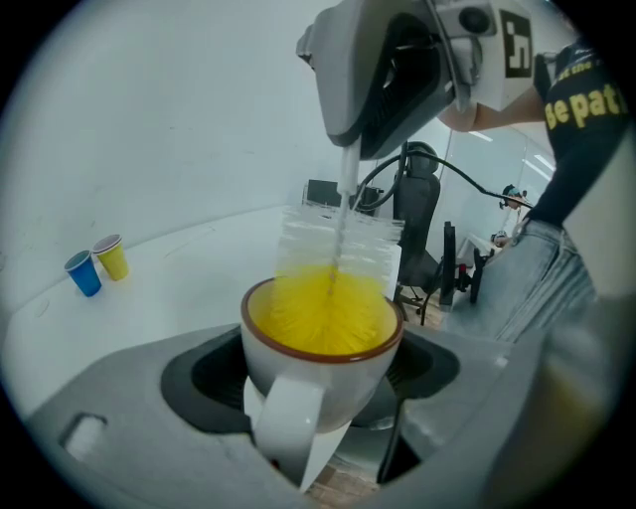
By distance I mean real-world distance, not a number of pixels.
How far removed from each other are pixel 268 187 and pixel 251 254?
0.45m

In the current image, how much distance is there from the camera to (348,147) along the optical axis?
0.07m

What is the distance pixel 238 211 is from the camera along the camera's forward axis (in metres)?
0.57

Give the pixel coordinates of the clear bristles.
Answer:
(333, 263)

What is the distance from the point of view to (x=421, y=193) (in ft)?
2.14

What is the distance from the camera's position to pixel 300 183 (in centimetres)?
84.9

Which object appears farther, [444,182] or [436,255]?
[436,255]

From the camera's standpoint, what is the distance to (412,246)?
0.80m

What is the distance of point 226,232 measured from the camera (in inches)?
16.92

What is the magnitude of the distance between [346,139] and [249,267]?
1.041 feet

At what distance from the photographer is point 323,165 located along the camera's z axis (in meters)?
0.97

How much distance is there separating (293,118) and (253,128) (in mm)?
248

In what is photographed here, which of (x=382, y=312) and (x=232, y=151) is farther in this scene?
(x=232, y=151)

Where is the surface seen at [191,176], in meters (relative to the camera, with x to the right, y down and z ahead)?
(-0.398, -0.241, 0.363)

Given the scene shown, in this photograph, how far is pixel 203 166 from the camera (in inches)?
15.04

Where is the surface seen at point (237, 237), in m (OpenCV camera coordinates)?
(-0.239, -0.046, 0.417)

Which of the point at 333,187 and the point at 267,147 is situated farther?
the point at 333,187

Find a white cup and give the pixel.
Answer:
(343, 390)

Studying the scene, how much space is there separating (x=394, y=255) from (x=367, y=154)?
1.528ft
